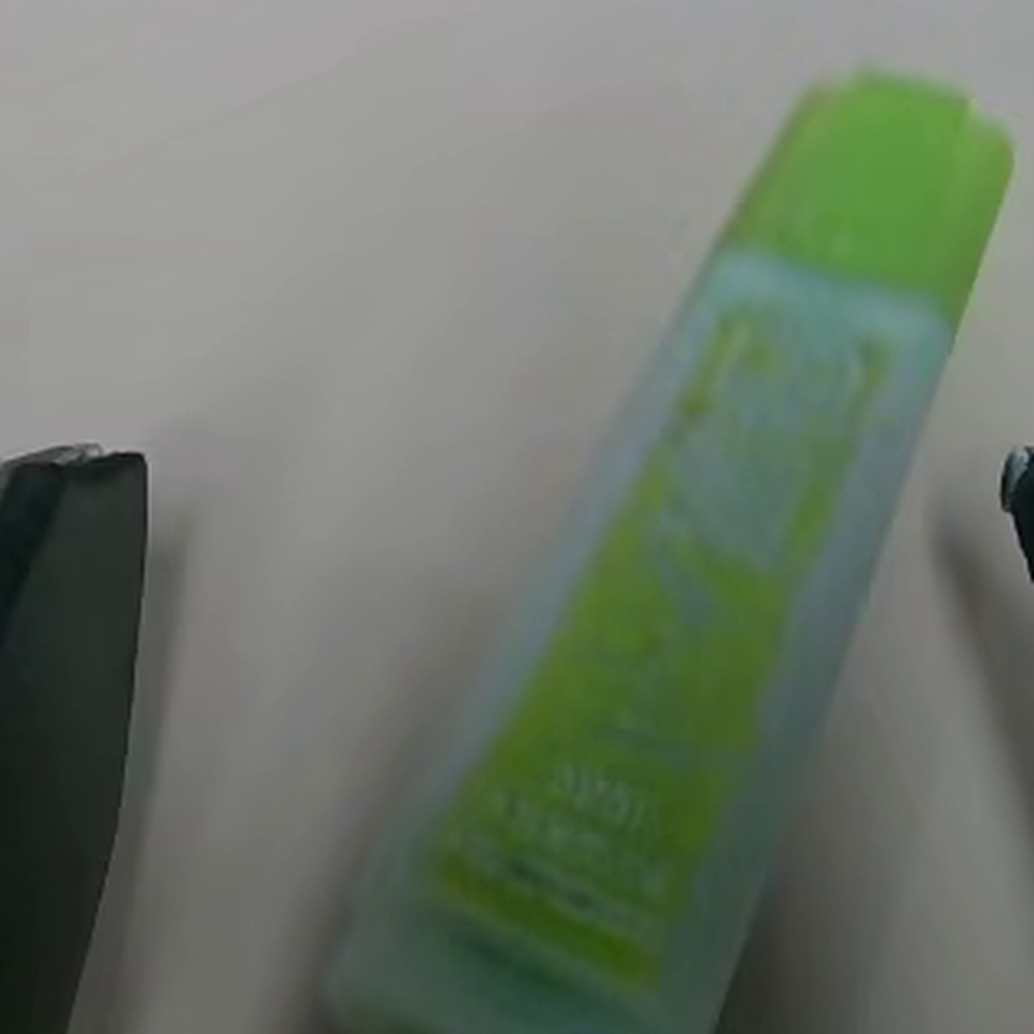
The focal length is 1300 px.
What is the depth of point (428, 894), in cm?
7.8
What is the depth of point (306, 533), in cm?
10.9
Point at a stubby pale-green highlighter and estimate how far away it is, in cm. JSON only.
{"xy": [556, 904], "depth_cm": 7.6}
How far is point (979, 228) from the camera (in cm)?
11.6
